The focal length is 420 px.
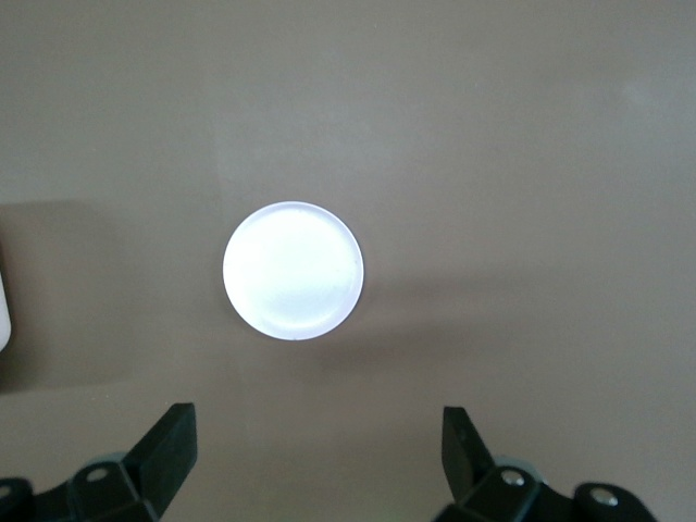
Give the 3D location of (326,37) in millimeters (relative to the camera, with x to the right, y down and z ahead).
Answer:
(-31, -288, 534)

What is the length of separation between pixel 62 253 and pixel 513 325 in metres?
0.63

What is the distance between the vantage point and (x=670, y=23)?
1.770 ft

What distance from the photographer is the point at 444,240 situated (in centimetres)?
57.3

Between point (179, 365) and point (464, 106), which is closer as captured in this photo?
point (464, 106)

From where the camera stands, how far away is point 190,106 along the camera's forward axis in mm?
543

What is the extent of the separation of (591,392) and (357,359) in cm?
34.4

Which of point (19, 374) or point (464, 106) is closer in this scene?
point (464, 106)

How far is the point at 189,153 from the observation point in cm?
55.1

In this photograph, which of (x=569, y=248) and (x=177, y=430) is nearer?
(x=177, y=430)

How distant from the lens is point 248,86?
21.28 inches

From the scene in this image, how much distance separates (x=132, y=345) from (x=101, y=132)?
0.29 m

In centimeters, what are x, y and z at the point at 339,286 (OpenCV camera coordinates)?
(-1.5, 3.2, 57.6)

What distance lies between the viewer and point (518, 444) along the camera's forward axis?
615 mm

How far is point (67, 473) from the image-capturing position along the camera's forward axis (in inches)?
23.90

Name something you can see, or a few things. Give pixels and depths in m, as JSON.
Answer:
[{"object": "white plate", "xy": [291, 271], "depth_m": 0.572}]

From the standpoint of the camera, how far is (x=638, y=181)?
566mm

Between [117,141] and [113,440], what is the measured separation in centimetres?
42.2
